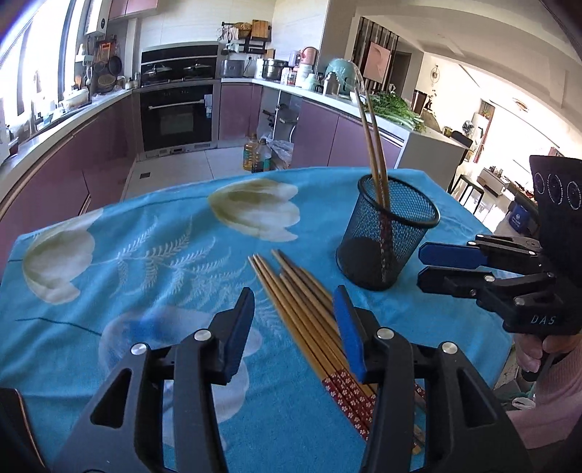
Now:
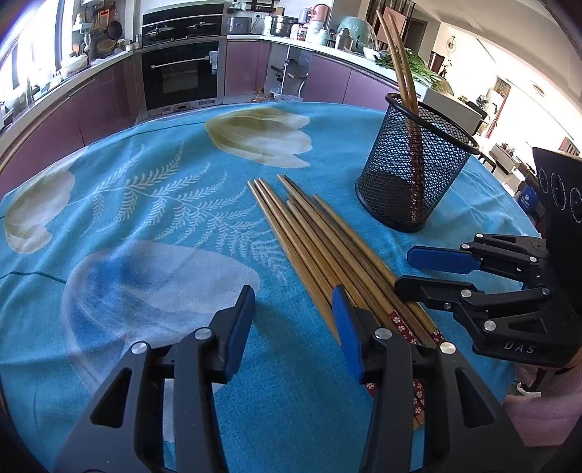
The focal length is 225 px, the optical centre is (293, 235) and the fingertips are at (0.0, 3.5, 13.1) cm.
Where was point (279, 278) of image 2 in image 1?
[276, 335]
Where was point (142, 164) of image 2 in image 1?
[158, 237]
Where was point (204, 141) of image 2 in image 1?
[209, 215]
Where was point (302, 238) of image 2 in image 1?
[292, 305]
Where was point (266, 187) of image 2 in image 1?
[263, 262]
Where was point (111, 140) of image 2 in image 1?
[126, 207]
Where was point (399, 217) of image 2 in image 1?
[371, 279]
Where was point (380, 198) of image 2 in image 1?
[354, 266]
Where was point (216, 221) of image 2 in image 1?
[225, 291]
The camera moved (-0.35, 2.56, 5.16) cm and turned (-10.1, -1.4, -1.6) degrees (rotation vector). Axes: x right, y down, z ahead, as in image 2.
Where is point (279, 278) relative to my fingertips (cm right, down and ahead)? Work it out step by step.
Match in image 1: (276, 335)
Lens distortion: too large to triangulate
Estimated depth ≈ 13.8 cm
Right of the camera = (x - centre x) × depth / focal length = (279 - 293) × 13.8 / 225 = -0.9 cm
Down from the camera = (y - centre y) × depth / focal length = (278 - 235) × 13.8 / 225 = 2.6 cm
Offset = (right, down, depth) - fingertips = (-0.9, 2.6, 13.8) - (0.0, 3.5, 13.1) = (-0.9, -0.9, 0.7) cm
Is that point where the fingertips would close? maybe
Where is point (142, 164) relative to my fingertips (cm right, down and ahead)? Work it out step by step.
Match in image 1: (158, 237)
Lens distortion: too large to triangulate
Estimated depth ≈ 17.1 cm
Right of the camera ≈ -14.4 cm
Down from the camera ≈ -6.7 cm
Offset = (right, down, depth) - fingertips = (-14.4, -6.7, 17.1) - (0.0, 3.5, 13.1) = (-14.4, -10.2, 4.0) cm
Is that point where the fingertips would close? no
